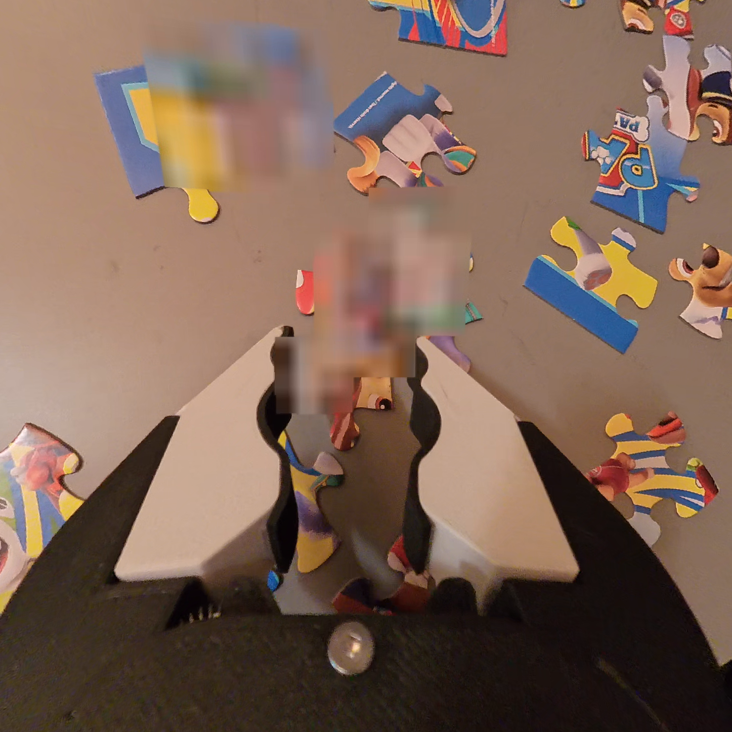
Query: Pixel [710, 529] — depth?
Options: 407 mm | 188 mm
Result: 188 mm
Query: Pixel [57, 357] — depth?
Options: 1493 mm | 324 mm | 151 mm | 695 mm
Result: 151 mm
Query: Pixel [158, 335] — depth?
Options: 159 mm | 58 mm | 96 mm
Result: 159 mm
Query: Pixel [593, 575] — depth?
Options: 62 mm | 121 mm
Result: 62 mm
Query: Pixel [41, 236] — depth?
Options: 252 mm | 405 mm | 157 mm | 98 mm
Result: 157 mm
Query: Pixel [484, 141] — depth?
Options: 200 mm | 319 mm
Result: 200 mm
